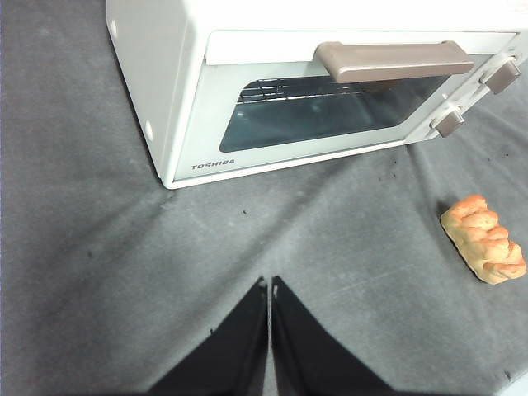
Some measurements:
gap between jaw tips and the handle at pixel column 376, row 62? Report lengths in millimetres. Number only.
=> 184
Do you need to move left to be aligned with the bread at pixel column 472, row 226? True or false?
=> False
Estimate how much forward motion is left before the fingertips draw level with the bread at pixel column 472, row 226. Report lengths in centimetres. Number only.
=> 29.4
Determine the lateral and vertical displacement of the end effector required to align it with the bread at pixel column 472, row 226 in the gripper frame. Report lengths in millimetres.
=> right by 234 and down by 113
